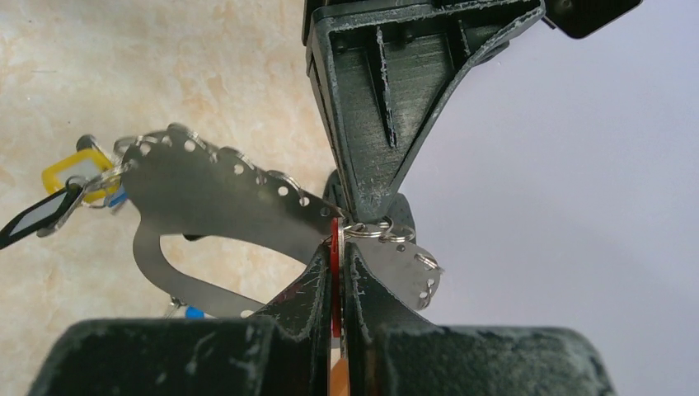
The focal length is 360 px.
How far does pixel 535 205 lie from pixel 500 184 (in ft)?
0.251

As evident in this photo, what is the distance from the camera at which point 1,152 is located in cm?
30.2

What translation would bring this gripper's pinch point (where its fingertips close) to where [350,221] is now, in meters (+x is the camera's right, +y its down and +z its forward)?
(0.004, -0.011, 0.006)

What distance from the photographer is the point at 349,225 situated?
153mm

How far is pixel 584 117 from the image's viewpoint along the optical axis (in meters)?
0.638

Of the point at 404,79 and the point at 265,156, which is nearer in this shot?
the point at 404,79

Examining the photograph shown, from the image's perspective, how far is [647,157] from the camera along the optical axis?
0.584 m

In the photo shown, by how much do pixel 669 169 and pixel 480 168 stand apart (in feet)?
0.985

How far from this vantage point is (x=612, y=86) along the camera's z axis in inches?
24.20

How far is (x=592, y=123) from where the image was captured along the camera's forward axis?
63.0cm

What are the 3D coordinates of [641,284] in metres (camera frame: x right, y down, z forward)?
(0.482, 0.138, 0.581)

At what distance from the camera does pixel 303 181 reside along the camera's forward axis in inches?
23.22

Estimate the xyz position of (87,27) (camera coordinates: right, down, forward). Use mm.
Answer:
(-274, -181, 368)

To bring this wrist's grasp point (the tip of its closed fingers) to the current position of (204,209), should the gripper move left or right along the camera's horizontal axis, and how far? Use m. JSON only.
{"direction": "left", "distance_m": 0.059}

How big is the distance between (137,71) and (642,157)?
75.8 centimetres

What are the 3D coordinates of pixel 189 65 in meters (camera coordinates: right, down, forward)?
(-0.206, -0.173, 0.455)

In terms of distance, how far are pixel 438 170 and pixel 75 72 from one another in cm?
65.8

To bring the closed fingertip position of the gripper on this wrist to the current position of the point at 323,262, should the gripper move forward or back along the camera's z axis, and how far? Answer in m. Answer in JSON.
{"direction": "back", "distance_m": 0.035}

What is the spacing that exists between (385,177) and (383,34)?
58mm

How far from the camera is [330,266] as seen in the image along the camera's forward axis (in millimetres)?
114

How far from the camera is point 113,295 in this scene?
1.148 feet

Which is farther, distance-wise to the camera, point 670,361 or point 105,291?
point 670,361

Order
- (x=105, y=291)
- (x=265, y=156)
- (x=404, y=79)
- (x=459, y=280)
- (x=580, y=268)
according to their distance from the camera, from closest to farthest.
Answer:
(x=404, y=79)
(x=105, y=291)
(x=265, y=156)
(x=580, y=268)
(x=459, y=280)

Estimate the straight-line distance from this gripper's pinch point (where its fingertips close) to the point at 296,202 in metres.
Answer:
0.028

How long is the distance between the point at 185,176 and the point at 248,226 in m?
0.033

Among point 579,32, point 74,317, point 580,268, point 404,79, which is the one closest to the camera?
point 404,79

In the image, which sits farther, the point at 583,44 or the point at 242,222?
the point at 583,44
